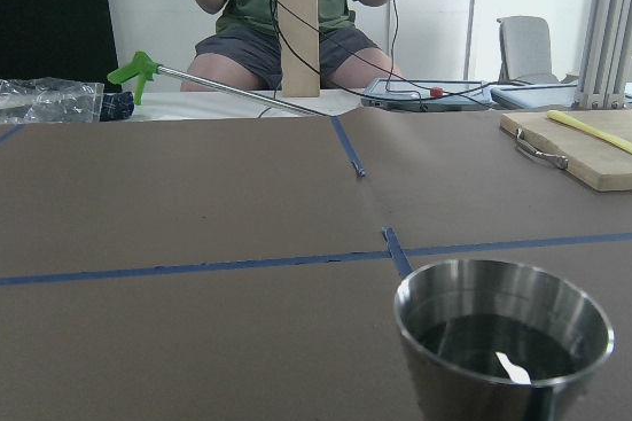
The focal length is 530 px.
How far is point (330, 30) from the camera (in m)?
1.652
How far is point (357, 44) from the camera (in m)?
1.579
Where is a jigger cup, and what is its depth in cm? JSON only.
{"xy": [505, 342], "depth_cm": 13.7}
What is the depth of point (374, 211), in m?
0.452
